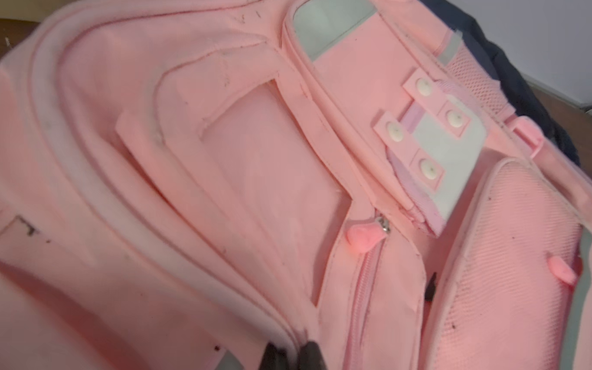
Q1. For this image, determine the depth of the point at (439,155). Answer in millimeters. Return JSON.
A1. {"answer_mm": 204}

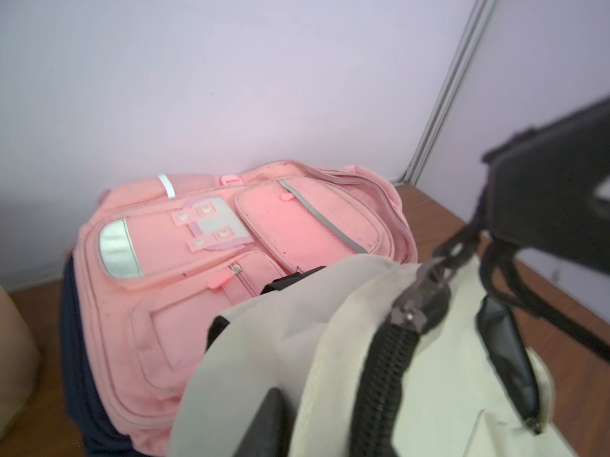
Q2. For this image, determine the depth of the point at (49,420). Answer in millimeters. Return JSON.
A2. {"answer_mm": 250}

